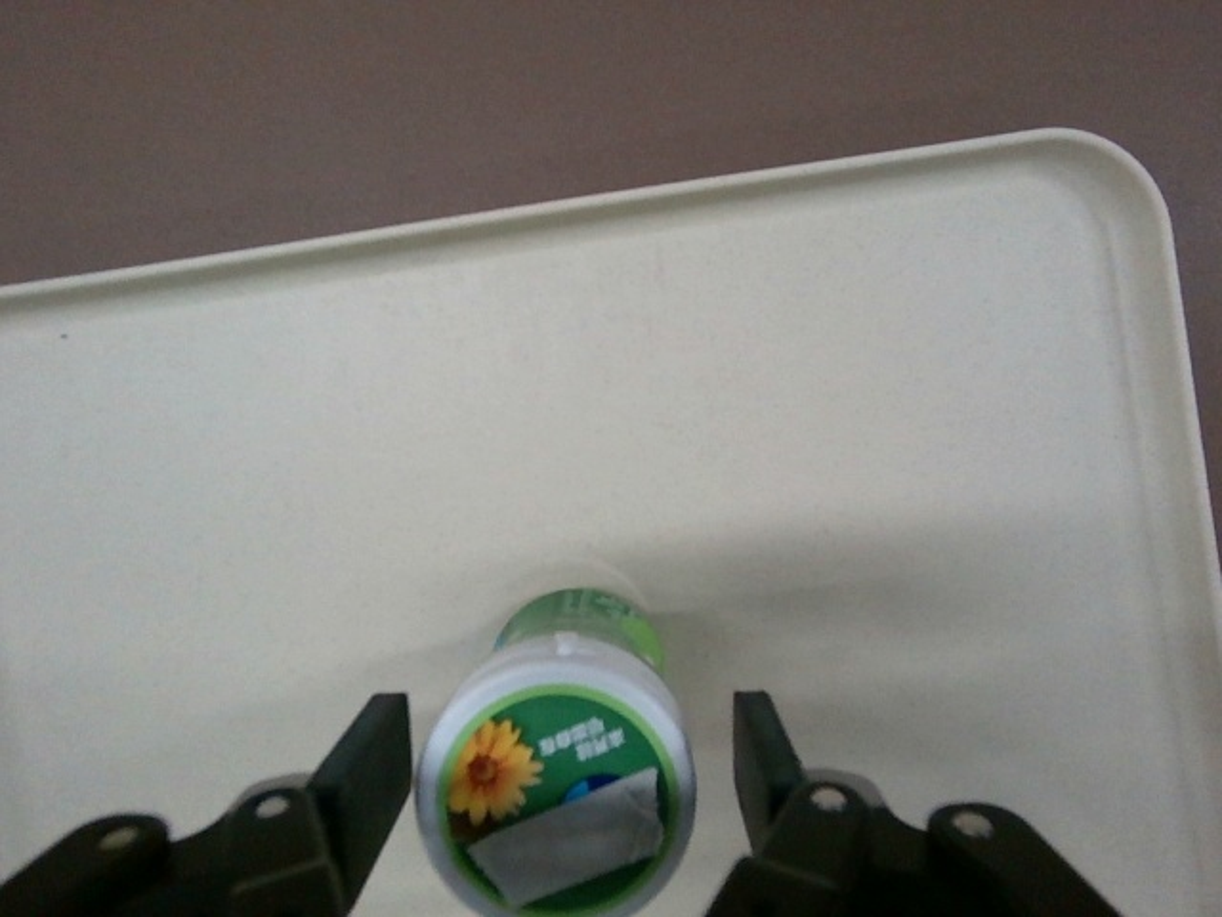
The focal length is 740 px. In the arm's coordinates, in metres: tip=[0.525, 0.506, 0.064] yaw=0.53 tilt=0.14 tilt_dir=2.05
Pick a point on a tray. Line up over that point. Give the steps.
Tray: at (863, 409)
Going straight down, the gripper lands at: (573, 712)
Error right in the picture: about 0.087 m
Error up in the picture: about 0.067 m
Picture right, in the arm's axes = (cos(yaw), sin(yaw)) = (cos(0.53), sin(0.53)) = (0.863, 0.506)
Picture up, in the arm's axes = (-sin(yaw), cos(yaw)) = (-0.506, 0.863)
Move = error right * picture right + error up * picture up = 0.087 * (0.863, 0.506) + 0.067 * (-0.506, 0.863) = (0.041, 0.102) m
Target = tip + move = (0.525, 0.506) + (0.041, 0.102) = (0.566, 0.608) m
Length of the move = sqrt(0.041^2 + 0.102^2) = 0.110 m
Lined up before moving (within 0.02 m)? 0.110 >= 0.02, so no
